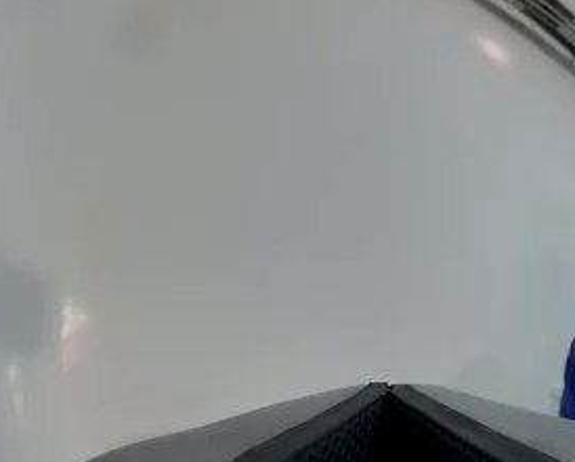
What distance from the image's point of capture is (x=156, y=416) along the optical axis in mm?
872

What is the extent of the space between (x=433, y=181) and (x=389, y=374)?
0.740 m

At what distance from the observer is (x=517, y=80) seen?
124.5cm

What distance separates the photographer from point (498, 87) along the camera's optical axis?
3.971 ft

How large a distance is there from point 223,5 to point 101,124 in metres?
0.556

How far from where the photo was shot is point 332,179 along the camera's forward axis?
1.021 m

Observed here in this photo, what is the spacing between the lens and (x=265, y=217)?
975 millimetres

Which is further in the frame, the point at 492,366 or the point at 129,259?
the point at 492,366

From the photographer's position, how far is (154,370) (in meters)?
0.882

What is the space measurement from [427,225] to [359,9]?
0.903 meters

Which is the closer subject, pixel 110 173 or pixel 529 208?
pixel 110 173

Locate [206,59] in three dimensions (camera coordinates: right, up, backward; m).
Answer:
(-0.276, 0.534, -0.962)

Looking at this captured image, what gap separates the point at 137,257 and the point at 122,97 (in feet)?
1.521

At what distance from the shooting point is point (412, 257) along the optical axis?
1.060 meters

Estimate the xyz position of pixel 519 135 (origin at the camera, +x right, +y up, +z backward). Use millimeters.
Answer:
(1095, 482, -1219)

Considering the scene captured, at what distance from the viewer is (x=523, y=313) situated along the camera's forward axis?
1.158m

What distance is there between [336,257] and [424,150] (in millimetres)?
542

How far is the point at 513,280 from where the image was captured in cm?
115.5

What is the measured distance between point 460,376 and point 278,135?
3.769ft

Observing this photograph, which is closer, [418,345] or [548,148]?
[418,345]

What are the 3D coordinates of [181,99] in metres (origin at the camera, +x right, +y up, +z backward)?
(-0.332, 0.389, -0.943)
